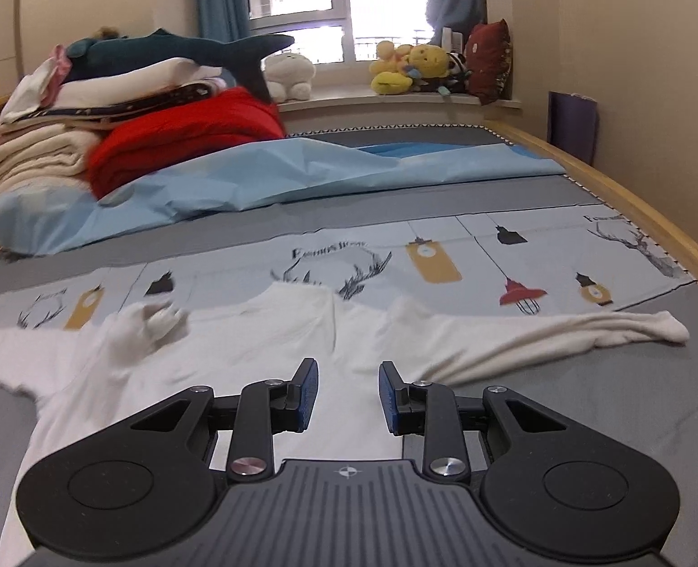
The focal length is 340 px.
> Tell me the distance between the surface at x=267, y=426 and the surface at x=488, y=265.
A) 229 mm
B) 463 mm
B
> The surface at x=541, y=128 is how far from the camera?
A) 1105 mm
B) 2215 mm
A
> what is distance of the surface at x=398, y=427 to the camera
A) 160 mm
B) 91 mm
B
> How far from the camera would you say the surface at x=267, y=426 is?
A) 71 mm
B) 128 mm
C) 413 mm
D) 230 mm
A
> What is the true 3D distance from the surface at x=541, y=128 to the surface at x=500, y=82?
A) 742 mm
B) 248 mm
C) 429 mm
D) 143 mm
B
> Work out how far the surface at x=424, y=325 is from the camera's viewpoint.
A) 604 mm
B) 376 mm
C) 1555 mm
D) 969 mm
B
> For the surface at x=488, y=265 and the surface at x=91, y=96, whose distance to the camera is larger?
A) the surface at x=91, y=96
B) the surface at x=488, y=265
A
> Please report the distance between the lens and the surface at x=500, y=82.
A) 398 mm
B) 1785 mm
C) 1082 mm
D) 656 mm
C
